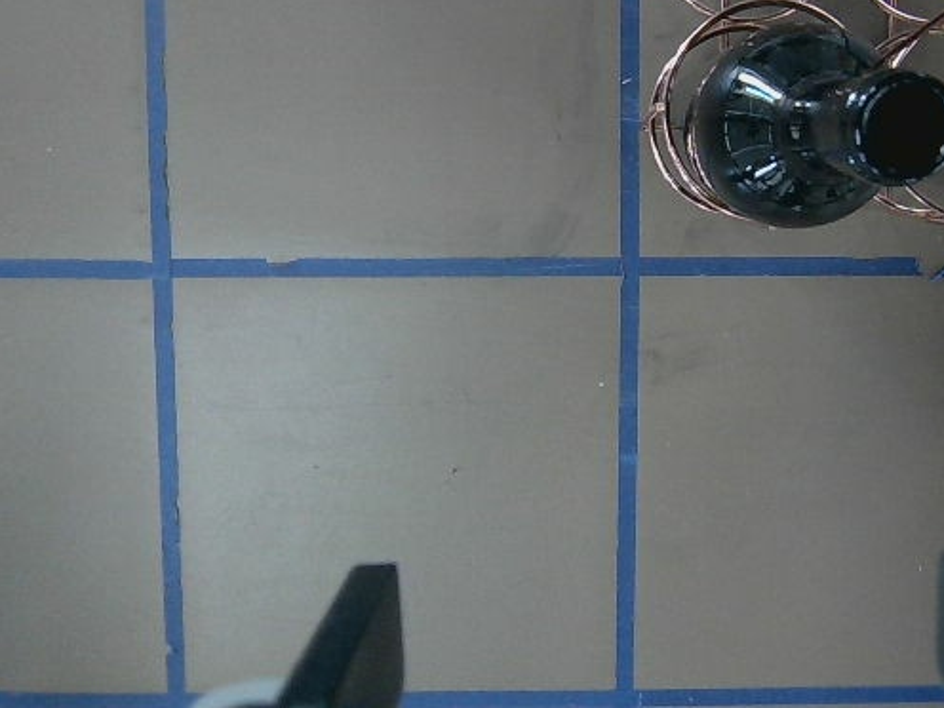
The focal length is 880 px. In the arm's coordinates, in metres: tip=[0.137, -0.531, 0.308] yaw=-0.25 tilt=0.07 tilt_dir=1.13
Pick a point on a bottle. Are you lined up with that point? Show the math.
Bottle: pixel (798, 126)
Where the gripper would land: (615, 345)
Error right in the picture ≈ 0.053 m
Error up in the picture ≈ 0.093 m
Picture right, in the arm's axes = (cos(yaw), sin(yaw)) = (cos(-0.25), sin(-0.25)) = (0.969, -0.247)
Picture up, in the arm's axes = (-sin(yaw), cos(yaw)) = (0.247, 0.969)
Move = error right × picture right + error up × picture up = 0.053 × (0.969, -0.247) + 0.093 × (0.247, 0.969) = (0.074, 0.077) m
New position = tip + move = (0.137, -0.531) + (0.074, 0.077) = (0.211, -0.454) m
Length of the move = √(0.074² + 0.077²) = 0.107 m
Lined up (within 0.02 m)? 0.107 ≥ 0.02, so no
